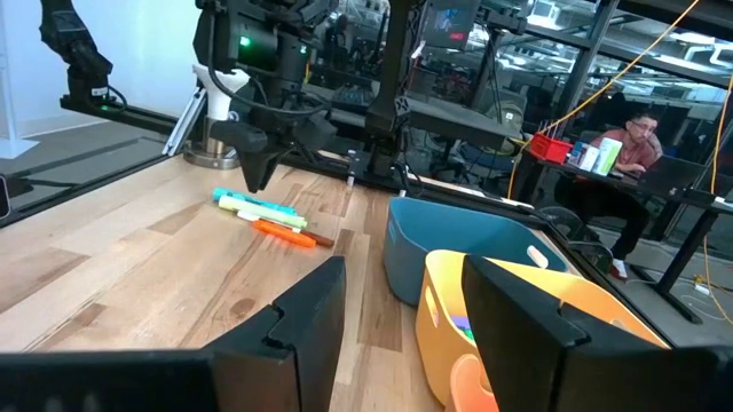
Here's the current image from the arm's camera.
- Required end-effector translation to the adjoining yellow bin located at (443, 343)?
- right: 1.8 inches; down: 5.6 inches; forward: 5.2 inches
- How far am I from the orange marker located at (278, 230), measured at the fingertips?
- approx. 15.3 inches
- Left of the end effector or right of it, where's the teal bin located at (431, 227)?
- right
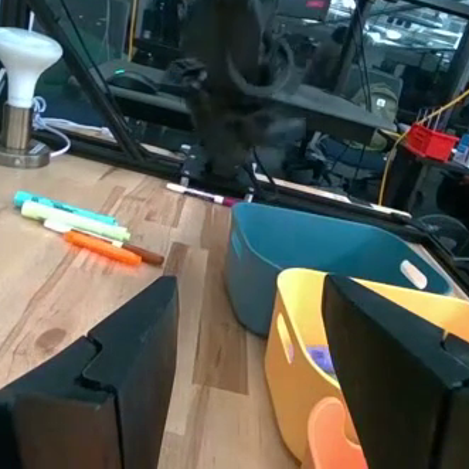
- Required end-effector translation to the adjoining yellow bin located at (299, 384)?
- right: 1.8 inches; down: 5.6 inches; forward: 5.2 inches
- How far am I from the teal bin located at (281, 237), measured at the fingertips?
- approx. 16.0 inches
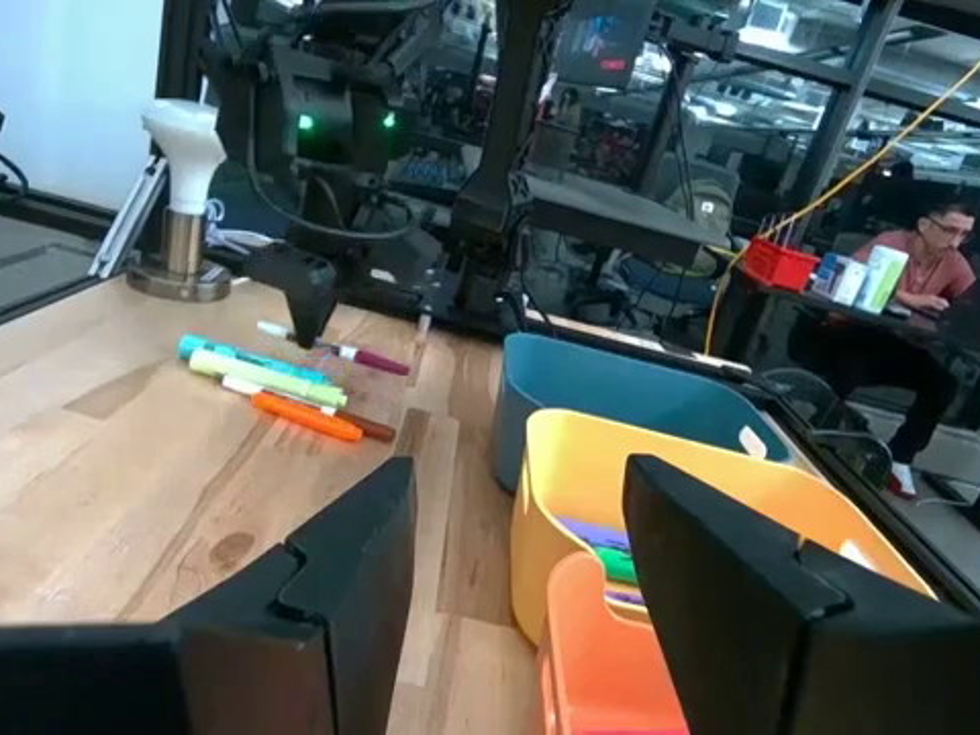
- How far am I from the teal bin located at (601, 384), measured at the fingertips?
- approx. 16.4 inches
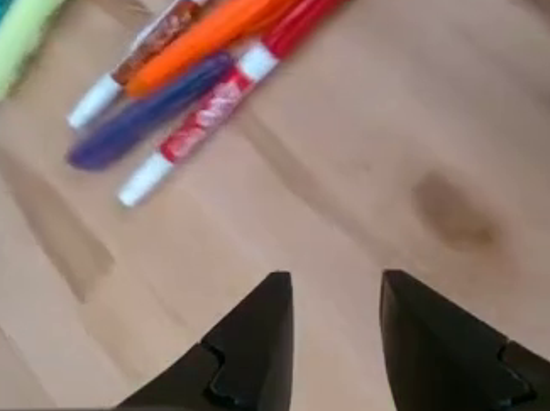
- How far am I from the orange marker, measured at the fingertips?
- approx. 5.1 inches
